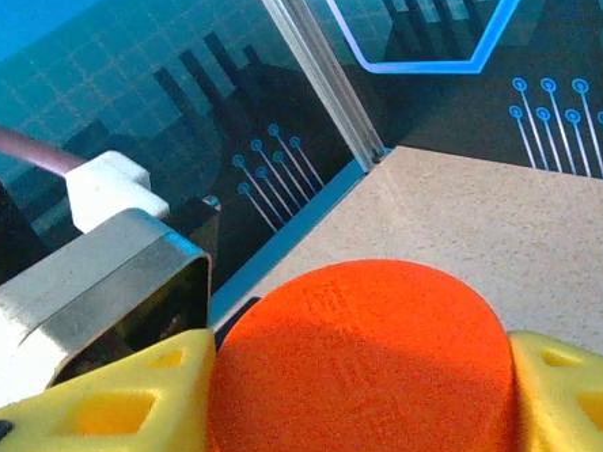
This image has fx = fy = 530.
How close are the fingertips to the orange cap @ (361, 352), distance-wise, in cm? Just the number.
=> 1.2
